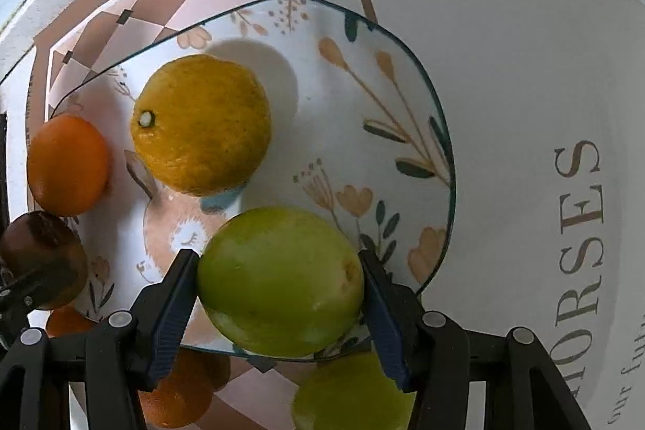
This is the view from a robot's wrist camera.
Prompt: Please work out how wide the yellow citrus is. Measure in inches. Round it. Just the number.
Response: 2

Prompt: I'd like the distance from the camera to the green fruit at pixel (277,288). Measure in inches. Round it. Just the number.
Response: 3

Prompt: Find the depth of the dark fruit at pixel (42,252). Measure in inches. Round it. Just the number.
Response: 6

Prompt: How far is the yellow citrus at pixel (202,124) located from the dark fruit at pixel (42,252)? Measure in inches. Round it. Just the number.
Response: 5

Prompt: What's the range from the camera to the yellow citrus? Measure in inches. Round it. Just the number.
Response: 4

